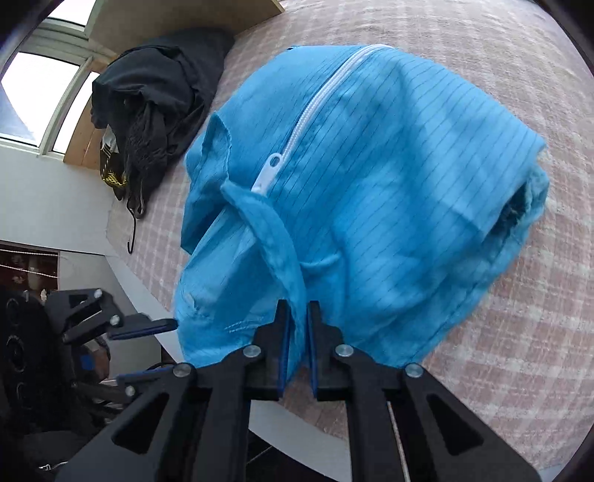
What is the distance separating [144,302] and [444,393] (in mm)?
445

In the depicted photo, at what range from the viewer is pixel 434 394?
5.1cm

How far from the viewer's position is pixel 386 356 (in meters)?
0.13

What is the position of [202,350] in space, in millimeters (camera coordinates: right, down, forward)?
(-69, 76, 149)

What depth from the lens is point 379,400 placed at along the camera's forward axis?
51mm

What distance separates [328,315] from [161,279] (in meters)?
0.30

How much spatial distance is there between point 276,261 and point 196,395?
2.74 inches

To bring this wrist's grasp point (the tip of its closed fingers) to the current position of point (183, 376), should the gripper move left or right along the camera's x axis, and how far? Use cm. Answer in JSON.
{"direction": "left", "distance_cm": 3.8}

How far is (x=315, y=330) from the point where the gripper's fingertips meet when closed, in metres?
0.04

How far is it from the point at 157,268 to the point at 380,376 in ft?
1.19

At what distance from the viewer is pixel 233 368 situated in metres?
0.07

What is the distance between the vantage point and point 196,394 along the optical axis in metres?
0.06

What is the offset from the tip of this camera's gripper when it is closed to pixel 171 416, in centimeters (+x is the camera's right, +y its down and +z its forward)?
(-3.5, 1.0, -8.6)

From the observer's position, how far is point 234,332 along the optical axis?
0.15 meters

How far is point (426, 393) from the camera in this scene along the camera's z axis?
0.171 feet

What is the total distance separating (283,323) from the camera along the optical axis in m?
0.10

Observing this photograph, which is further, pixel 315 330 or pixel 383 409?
pixel 315 330

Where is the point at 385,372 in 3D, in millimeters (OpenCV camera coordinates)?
(31, 43, 67)

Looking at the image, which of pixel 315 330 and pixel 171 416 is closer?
pixel 171 416

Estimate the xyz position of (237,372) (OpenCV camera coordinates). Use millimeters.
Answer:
(-19, 40, 65)

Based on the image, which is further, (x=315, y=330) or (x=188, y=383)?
(x=315, y=330)

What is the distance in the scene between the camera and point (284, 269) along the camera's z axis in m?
0.11

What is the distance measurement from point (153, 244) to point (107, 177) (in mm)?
324
